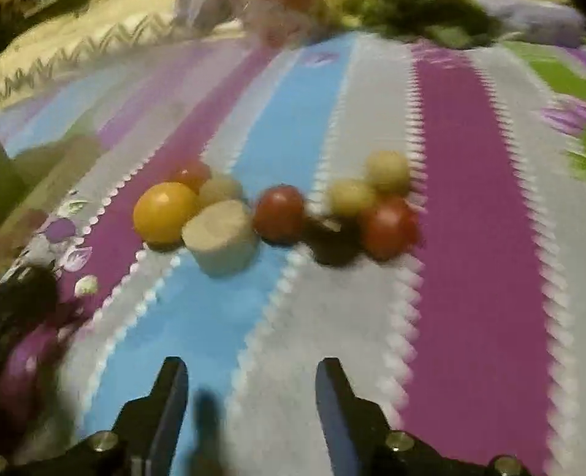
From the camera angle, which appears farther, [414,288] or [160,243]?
[160,243]

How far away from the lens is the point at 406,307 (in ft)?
0.468

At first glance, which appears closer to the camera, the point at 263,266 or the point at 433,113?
the point at 263,266

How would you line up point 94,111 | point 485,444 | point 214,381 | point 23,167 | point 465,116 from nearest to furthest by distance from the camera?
point 485,444 < point 214,381 < point 465,116 < point 23,167 < point 94,111

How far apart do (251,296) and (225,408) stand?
0.053 m

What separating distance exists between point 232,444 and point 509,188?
6.99 inches

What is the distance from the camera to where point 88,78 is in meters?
0.546

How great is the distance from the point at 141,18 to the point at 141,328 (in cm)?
59.8

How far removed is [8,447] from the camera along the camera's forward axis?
0.117 m

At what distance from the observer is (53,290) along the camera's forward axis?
0.487 feet

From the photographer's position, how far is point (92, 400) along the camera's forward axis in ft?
0.433

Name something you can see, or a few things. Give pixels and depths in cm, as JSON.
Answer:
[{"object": "red fruit", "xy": [280, 214], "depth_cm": 17.4}, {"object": "pale chunk", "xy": [220, 242], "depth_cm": 16.4}]

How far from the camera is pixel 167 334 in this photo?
0.154 metres

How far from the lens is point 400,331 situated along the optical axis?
0.136 metres

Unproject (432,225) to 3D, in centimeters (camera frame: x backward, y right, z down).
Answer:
(-17.1, 6.6, -0.7)

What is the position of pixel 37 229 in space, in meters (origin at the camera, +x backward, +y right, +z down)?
(-0.205, -0.165, -0.010)

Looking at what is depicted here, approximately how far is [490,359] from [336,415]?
6.7 centimetres

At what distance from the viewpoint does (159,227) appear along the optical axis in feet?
0.623
